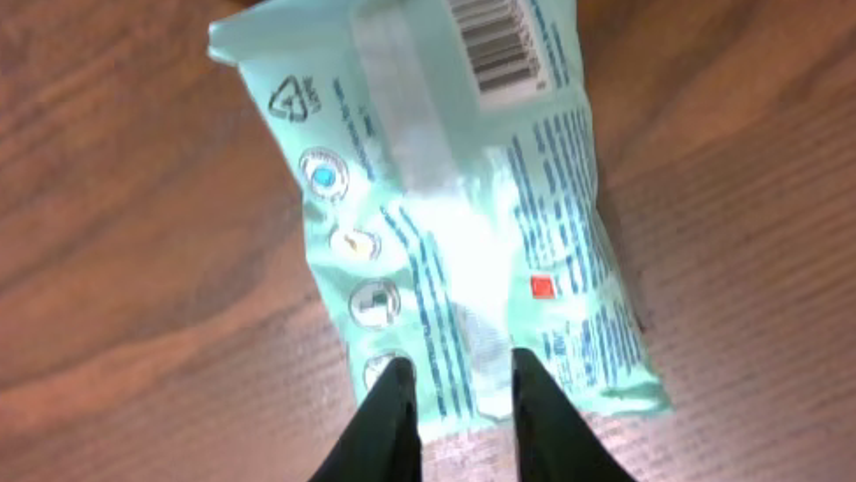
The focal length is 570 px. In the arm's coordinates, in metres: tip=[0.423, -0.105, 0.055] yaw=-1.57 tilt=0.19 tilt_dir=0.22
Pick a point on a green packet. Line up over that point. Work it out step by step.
Green packet: pixel (406, 62)
Where the gripper would land: (453, 300)
Error right in the image ≈ -0.011 m
Error up in the image ≈ 0.054 m
Image right, in the arm's axes = (cos(yaw), sin(yaw)) = (cos(-1.57), sin(-1.57)) = (0.001, -1.000)
Image up, in the arm's axes = (-sin(yaw), cos(yaw)) = (1.000, 0.001)
Move = error right · image right + error up · image up = -0.011 · (0.001, -1.000) + 0.054 · (1.000, 0.001) = (0.054, 0.011) m
Target = tip + move = (0.423, -0.105) + (0.054, 0.011) = (0.477, -0.094) m
Length of the move = √(0.054² + 0.011²) = 0.055 m
Lined up already (within 0.02 m)? 0.055 ≥ 0.02, so no
